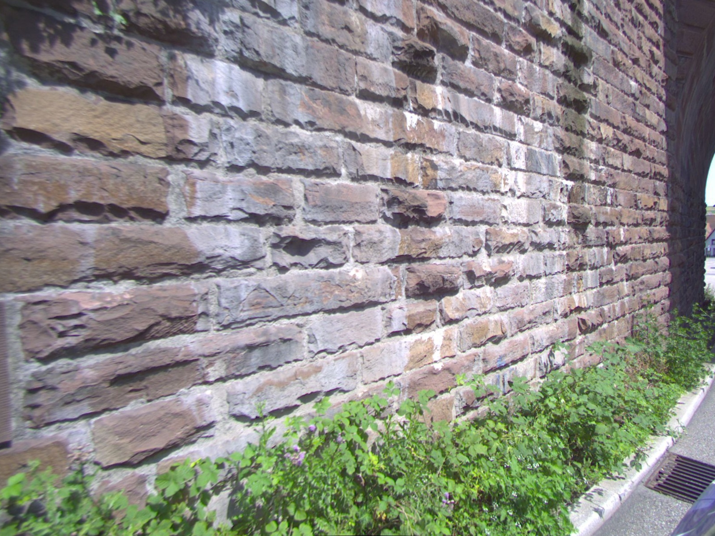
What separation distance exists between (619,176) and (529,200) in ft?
6.77

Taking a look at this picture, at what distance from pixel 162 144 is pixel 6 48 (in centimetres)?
47

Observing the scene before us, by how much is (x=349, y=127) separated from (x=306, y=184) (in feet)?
1.42

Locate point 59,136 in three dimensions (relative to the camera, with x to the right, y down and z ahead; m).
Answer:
(-0.92, -0.39, 1.39)

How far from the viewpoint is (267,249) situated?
1.94 metres

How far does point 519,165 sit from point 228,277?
8.11 ft

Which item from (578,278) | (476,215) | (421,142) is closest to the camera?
(421,142)

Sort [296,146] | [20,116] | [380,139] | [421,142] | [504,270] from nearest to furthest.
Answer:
1. [20,116]
2. [296,146]
3. [380,139]
4. [421,142]
5. [504,270]

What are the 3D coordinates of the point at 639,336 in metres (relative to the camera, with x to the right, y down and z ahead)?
(3.49, 0.81, 5.41)

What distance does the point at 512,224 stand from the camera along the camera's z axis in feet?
10.7

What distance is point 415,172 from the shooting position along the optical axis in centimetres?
251

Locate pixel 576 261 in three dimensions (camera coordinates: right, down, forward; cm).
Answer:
(204, -6, 407)

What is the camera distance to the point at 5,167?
1.30 m

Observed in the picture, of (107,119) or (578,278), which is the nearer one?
(107,119)

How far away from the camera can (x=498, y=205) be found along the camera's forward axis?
10.2 feet

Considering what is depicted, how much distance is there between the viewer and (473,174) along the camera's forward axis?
9.39 ft

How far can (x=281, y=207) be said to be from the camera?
5.91 feet

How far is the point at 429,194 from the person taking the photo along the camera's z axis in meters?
2.59

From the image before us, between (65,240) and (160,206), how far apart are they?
0.30m

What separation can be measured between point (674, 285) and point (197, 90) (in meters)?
7.12

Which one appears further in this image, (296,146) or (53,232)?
(296,146)

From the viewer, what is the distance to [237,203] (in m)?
1.71

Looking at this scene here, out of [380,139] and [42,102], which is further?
[380,139]
